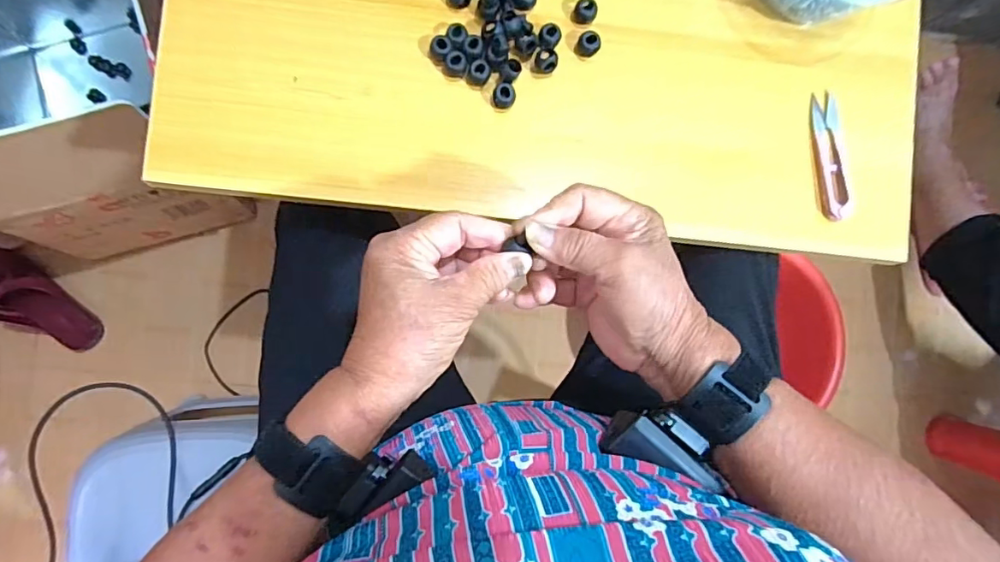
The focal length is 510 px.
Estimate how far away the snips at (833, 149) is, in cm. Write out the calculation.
Edge pixels: (815, 94), (834, 222)
Real span ≈ 10.4 cm
Span in pixels = sqrt((834 - 815)^2 + (222 - 94)^2) = 129 px
Depth = focal length * real span / span in pixels = 510 * 10.4 / 129 = 41.1 cm
